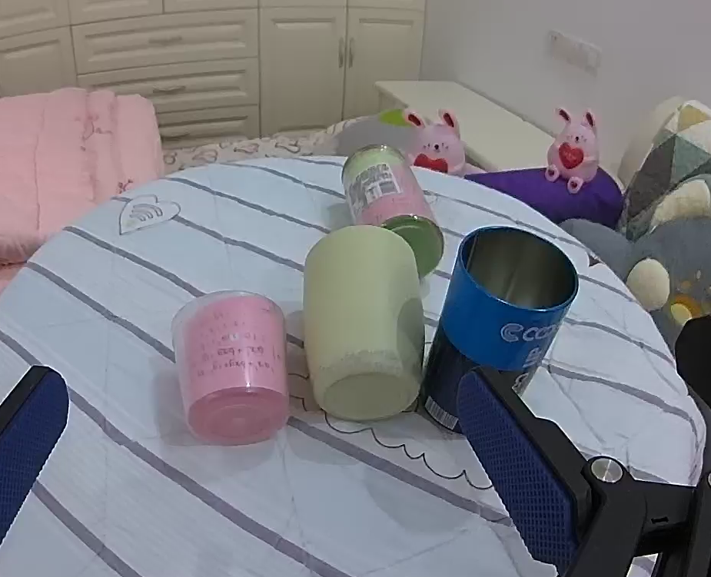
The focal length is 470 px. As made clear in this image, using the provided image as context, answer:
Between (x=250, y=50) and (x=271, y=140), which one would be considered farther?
(x=250, y=50)

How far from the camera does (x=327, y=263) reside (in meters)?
0.294

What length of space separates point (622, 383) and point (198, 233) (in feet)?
1.241

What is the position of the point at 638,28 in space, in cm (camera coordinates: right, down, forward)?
(82.3, -65.6, 99.0)

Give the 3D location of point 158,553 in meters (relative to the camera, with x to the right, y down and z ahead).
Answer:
(-0.088, 0.134, 0.192)

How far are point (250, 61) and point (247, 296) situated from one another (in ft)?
6.193

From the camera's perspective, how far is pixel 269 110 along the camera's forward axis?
6.564ft

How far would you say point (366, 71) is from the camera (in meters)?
2.054

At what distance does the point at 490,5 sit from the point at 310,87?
90.0 cm

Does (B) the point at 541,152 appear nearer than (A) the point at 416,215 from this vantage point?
No

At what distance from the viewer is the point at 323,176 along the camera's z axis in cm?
51.9

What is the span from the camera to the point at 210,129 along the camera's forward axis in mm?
1948

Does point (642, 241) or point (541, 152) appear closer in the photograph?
point (642, 241)

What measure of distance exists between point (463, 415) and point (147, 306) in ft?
0.915

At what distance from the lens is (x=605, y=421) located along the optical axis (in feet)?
0.939

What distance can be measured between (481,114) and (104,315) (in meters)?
1.521

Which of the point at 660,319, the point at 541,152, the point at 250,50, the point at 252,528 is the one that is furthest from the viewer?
the point at 250,50

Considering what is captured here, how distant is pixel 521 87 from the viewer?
152.7 centimetres

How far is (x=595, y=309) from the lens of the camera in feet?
1.245

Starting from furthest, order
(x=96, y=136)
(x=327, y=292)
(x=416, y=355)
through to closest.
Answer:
(x=96, y=136), (x=327, y=292), (x=416, y=355)

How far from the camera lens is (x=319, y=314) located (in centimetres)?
27.4

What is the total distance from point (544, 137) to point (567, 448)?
1.565 metres

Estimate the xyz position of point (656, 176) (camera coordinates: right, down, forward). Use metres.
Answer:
(0.674, -0.214, 0.866)
